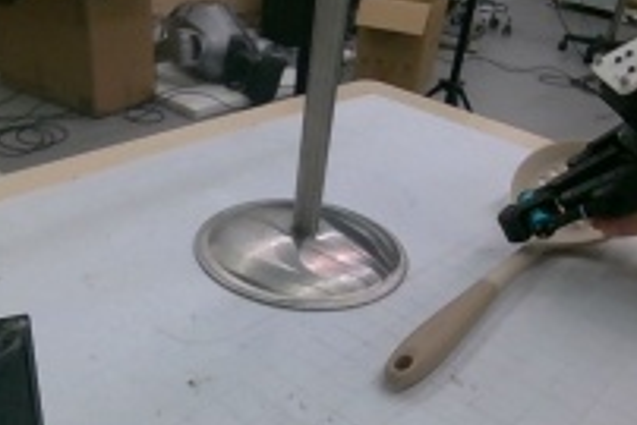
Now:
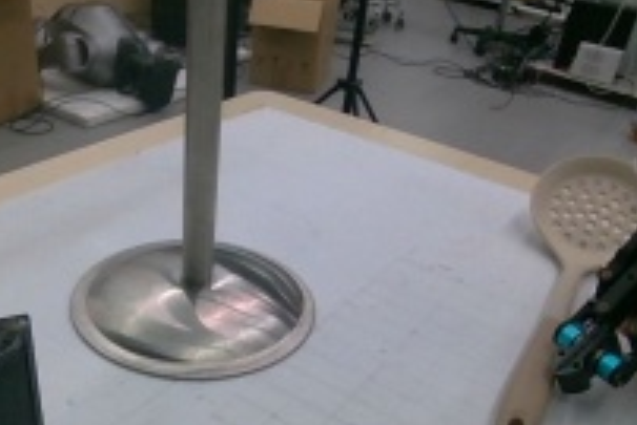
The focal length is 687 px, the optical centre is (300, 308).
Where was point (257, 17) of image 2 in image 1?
[363, 18]
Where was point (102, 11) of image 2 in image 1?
[216, 9]
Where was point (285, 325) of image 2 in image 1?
[378, 275]
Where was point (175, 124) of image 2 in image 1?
[288, 104]
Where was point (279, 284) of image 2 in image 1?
[376, 241]
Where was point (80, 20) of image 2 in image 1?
[195, 17]
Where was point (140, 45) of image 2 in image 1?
[249, 43]
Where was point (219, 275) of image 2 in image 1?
[323, 228]
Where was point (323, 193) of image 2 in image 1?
[420, 169]
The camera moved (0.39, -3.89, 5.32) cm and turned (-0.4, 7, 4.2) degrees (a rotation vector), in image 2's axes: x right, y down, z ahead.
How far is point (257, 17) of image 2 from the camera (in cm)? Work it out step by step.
In image 1: (363, 18)
Lens distortion: small
Corrected for the turn = (363, 18) rotated by (0.4, -7, -4.2) degrees = (257, 12)
Shift in y = 12 - 17 = -5 px, too small to triangulate
Depth by eye ~ 260.5 cm
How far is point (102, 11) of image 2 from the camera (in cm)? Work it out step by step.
In image 1: (216, 9)
Lens distortion: small
Corrected for the turn = (216, 9) rotated by (0.4, -7, -4.2) degrees = (106, 6)
Shift in y = 6 - 11 = -5 px, too small to triangulate
Depth by eye ~ 246.6 cm
